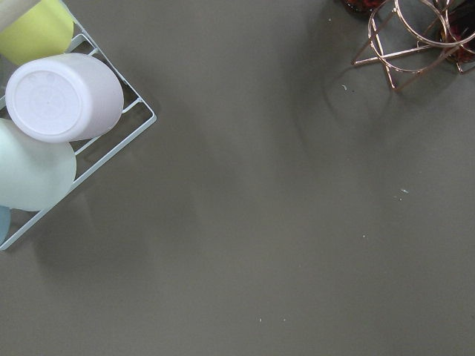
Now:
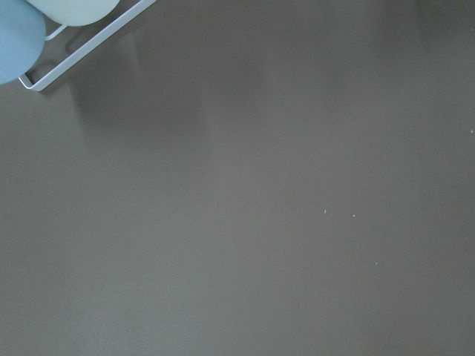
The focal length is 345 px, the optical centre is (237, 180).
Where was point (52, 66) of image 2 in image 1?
[16, 228]
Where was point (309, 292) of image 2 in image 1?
out of view
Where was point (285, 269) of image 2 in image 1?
out of view
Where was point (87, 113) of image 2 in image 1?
[47, 263]
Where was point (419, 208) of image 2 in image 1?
[337, 305]
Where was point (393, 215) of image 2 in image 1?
[317, 314]
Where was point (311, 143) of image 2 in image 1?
[240, 263]
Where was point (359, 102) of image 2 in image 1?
[273, 225]
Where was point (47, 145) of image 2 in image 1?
[11, 296]
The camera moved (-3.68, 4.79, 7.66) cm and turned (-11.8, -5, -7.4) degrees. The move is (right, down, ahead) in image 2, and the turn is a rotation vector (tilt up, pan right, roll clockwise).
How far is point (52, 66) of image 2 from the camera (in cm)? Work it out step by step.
Match in image 1: (16, 228)
Lens distortion: small
With the camera's turn undone = (16, 228) rotated by (11.8, 5, 7.4) degrees = (57, 131)
Parallax in y = 131 - 66 = 65 px
Pixels from centre = 131 - 180 = -49 px
Depth = (focal length * move down - pixels from centre * move ahead) / parallax = (345 * 4.79 - (-49) * 7.66) / 65 = (1652.55 - (-375.34)) / 65 = 2027.89 / 65 = 31.2 cm
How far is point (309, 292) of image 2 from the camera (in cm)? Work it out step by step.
Match in image 1: out of view, so can't triangulate
Depth ≈ 33.0 cm
